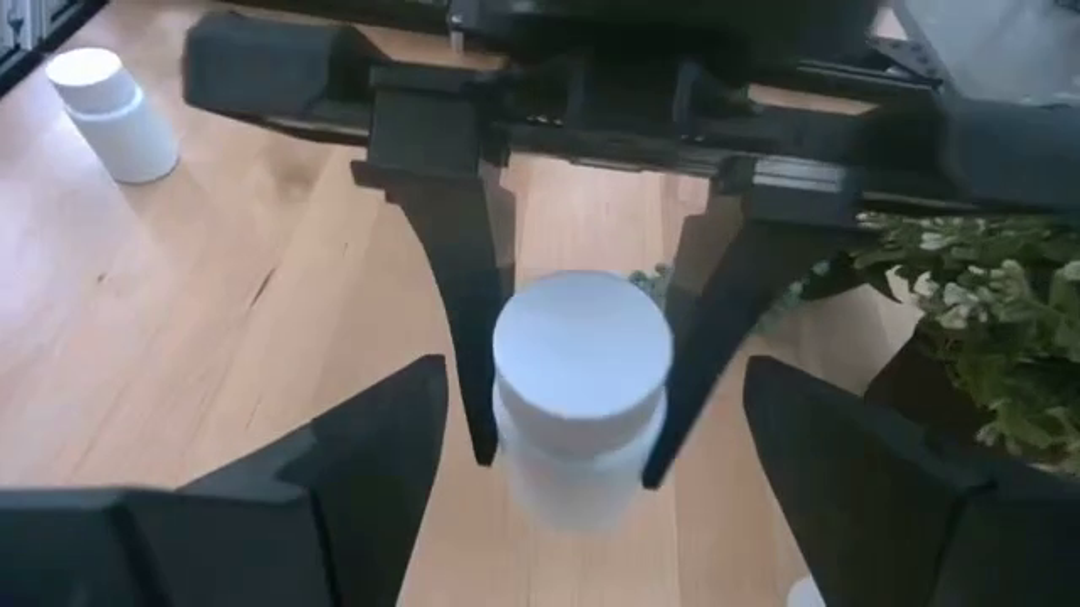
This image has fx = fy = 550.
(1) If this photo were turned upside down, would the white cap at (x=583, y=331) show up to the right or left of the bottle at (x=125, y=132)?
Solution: left
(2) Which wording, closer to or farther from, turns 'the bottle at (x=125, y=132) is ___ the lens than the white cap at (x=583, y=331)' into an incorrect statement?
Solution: closer to
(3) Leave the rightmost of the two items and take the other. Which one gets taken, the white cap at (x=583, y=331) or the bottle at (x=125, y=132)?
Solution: the bottle
